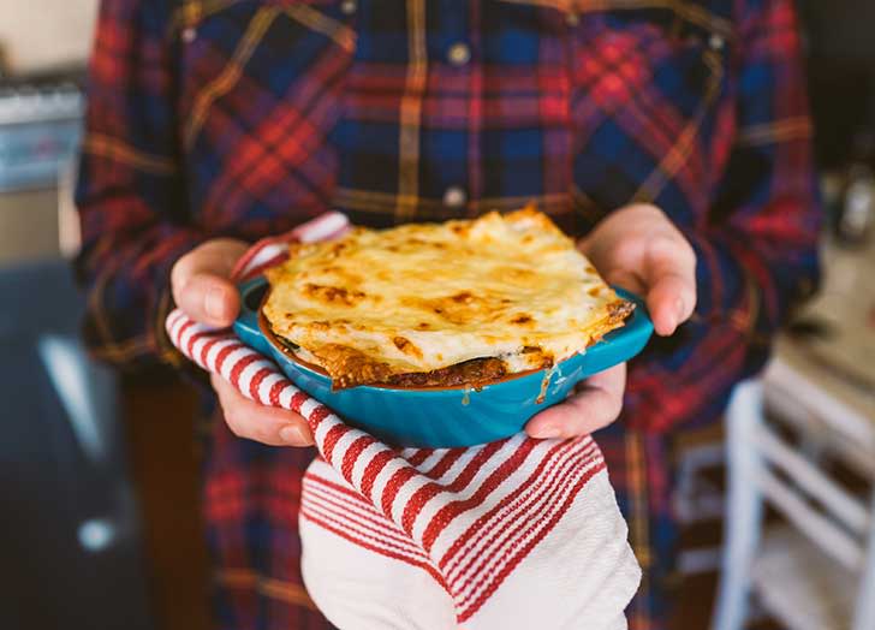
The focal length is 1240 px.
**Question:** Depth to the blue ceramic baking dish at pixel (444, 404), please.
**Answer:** Roughly 23.8 inches

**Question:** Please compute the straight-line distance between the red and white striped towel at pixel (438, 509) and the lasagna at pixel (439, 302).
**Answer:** Roughly 5.4 inches

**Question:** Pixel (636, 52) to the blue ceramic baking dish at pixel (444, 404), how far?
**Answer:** Roughly 18.2 inches

